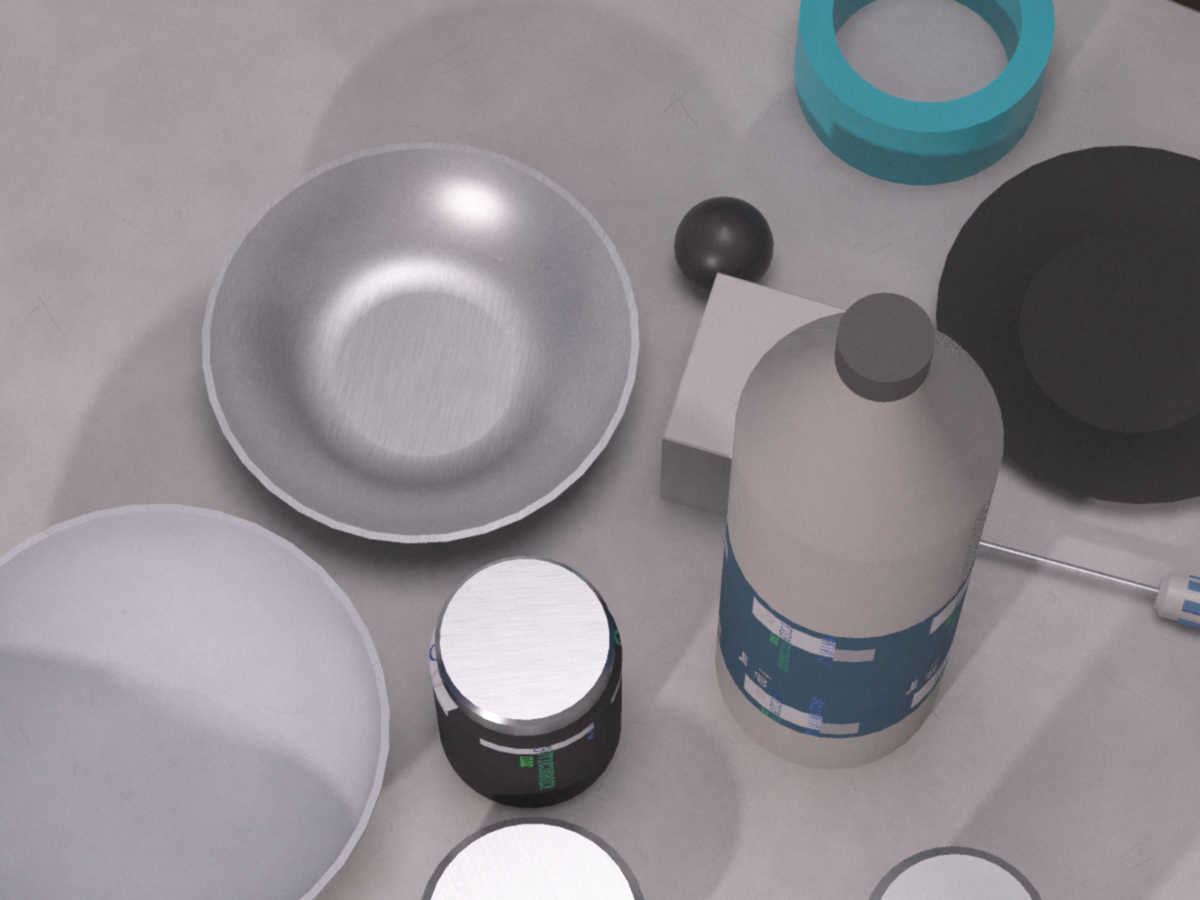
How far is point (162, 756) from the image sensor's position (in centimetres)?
137.6

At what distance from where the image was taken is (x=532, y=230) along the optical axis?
1.440m

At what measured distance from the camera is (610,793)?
1375mm

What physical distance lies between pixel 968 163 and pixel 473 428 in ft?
0.749

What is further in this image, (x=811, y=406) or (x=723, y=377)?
(x=723, y=377)

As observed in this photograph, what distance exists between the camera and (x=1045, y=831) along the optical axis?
136.9 cm

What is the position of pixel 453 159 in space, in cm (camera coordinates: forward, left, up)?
(143.5, 5.8, 11.6)

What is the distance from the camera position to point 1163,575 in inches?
55.39

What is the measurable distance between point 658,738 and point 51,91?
373mm

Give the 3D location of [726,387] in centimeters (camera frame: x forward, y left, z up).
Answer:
(136.7, -4.8, 2.4)

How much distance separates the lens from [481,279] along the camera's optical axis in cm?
145.0

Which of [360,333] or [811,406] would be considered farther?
[360,333]

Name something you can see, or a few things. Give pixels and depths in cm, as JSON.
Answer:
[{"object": "ball", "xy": [723, 242], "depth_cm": 141.8}, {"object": "bottle", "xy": [852, 531], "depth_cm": 115.5}]

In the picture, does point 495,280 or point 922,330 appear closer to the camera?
point 922,330

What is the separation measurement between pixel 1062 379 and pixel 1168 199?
8.9cm

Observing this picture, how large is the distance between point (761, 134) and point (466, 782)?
30.2 cm

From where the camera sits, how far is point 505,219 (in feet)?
4.734

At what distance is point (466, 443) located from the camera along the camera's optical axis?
56.06 inches
